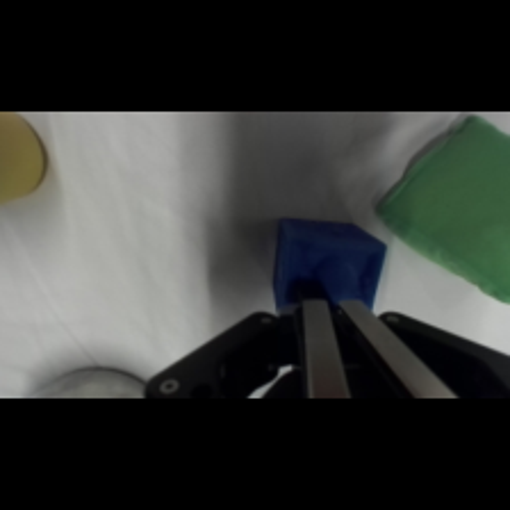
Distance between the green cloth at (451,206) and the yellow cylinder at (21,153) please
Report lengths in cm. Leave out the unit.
26

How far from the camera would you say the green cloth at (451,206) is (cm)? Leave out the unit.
17

